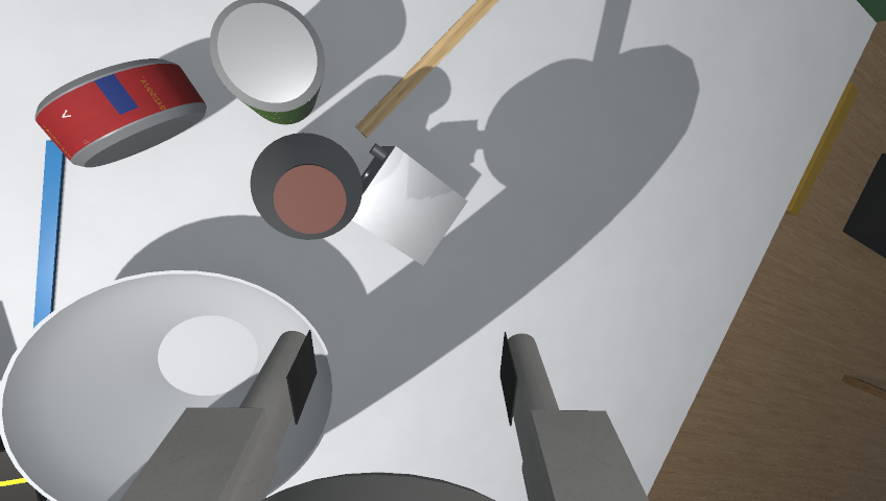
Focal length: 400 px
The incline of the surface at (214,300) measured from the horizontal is 46°.
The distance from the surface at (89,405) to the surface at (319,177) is 28 centimeters.
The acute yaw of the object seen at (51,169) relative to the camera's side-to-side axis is 76°.
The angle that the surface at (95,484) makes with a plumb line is 32°.
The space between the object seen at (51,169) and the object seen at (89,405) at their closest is 5 centimeters.
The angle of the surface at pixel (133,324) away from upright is 43°.
